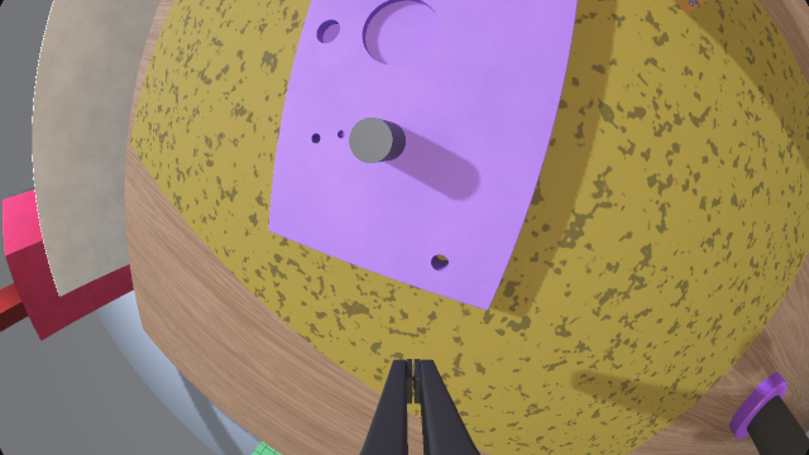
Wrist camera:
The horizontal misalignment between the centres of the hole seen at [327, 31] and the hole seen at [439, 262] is 5.1 inches.
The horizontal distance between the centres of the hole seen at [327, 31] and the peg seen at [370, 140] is 2.7 inches.
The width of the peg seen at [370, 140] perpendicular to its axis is 0.7 inches.
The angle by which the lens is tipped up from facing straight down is 22 degrees.
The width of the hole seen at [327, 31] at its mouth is 0.5 inches.
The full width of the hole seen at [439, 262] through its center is 0.3 inches.
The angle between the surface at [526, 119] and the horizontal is 0 degrees.
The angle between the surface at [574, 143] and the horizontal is 0 degrees.
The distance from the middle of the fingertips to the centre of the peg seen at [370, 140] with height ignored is 3.5 inches.
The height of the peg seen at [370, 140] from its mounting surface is 0.8 inches.
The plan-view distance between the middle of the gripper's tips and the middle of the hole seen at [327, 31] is 6.1 inches.
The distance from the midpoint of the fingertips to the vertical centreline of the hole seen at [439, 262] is 1.1 inches.
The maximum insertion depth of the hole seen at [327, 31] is 0.3 inches.
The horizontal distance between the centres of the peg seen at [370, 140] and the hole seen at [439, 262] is 2.4 inches.
